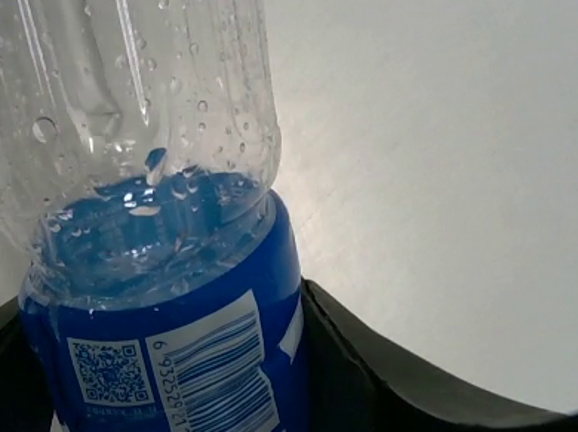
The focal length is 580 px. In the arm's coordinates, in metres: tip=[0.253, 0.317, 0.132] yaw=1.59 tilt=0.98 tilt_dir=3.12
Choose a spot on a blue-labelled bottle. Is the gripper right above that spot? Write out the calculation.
Blue-labelled bottle: pixel (171, 414)
Where the gripper would land: (176, 288)
Error right in the picture ≈ -0.003 m
Error up in the picture ≈ -0.019 m
Picture right, in the arm's axes = (cos(yaw), sin(yaw)) = (cos(1.59), sin(1.59)) = (-0.019, 1.000)
Picture up, in the arm's axes = (-sin(yaw), cos(yaw)) = (-1.000, -0.019)
Move = error right * picture right + error up * picture up = -0.003 * (-0.019, 1.000) + (-0.019) * (-1.000, -0.019) = (0.019, -0.003) m
New position = tip + move = (0.253, 0.317) + (0.019, -0.003) = (0.272, 0.314) m
Distance to move = sqrt(0.019^2 + (-0.003)^2) = 0.019 m
Lined up (within 0.02 m)? 0.019 < 0.02, so yes
